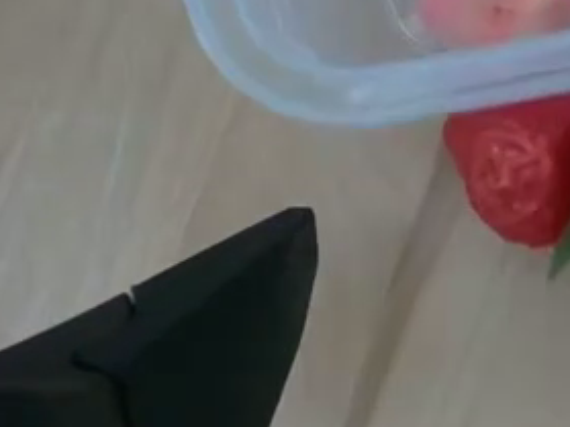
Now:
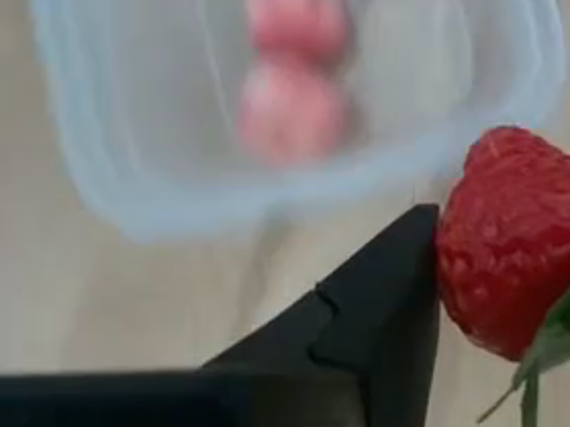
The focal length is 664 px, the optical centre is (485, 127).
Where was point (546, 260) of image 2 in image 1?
moved
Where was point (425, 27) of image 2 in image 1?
out of view
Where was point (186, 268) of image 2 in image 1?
[336, 203]
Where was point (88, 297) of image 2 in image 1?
[200, 236]
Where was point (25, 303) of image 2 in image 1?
[116, 239]
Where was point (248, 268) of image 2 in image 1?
[423, 208]
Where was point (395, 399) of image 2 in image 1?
on the gripper
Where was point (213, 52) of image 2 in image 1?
out of view
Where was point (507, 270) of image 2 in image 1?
moved
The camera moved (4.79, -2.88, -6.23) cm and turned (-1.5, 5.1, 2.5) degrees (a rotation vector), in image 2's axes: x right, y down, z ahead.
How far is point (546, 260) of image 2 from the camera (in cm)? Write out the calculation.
Same point in image 1: it moved, so can't triangulate
Depth by eye ≈ 8.8 cm
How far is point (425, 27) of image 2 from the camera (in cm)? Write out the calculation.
Same point in image 1: out of view, so can't triangulate
Depth by eye ≈ 21.3 cm
